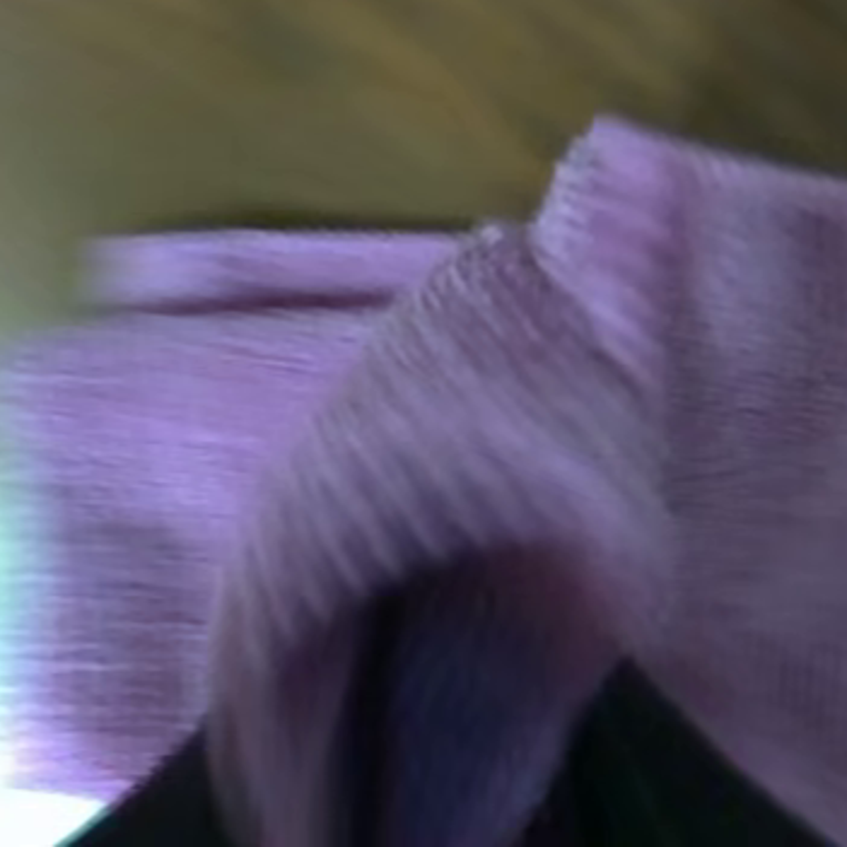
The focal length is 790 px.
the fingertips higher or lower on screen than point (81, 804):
higher
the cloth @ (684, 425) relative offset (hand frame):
0.044m to the right, 0.011m up, 0.052m forward
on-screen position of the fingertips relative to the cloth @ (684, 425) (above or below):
below
